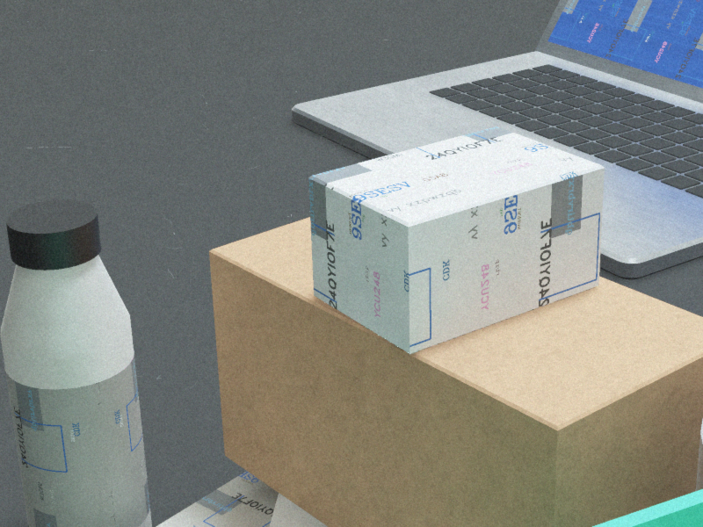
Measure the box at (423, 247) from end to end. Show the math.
Actual size ≈ 9.3 cm
Edges: (313, 277), (602, 200)
Apparent size = √((602 - 313)² + (277 - 200)²) = 299 px
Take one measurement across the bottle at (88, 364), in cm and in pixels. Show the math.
Actual size ≈ 4.3 cm
Edges: (6, 374), (134, 359)
Apparent size = √((134 - 6)² + (374 - 359)²) = 129 px
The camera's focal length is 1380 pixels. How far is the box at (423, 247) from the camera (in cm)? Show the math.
Depth = focal length × actual size / apparent size = 1380 × 9.3 / 299 = 42.9 cm
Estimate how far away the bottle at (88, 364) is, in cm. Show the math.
Depth = focal length × actual size / apparent size = 1380 × 4.3 / 129 = 46.0 cm
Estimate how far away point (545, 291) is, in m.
0.426
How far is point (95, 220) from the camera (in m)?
0.456
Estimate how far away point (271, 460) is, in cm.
48.5
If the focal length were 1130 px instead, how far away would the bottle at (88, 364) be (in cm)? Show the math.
Depth = focal length × actual size / apparent size = 1130 × 4.3 / 129 = 37.7 cm
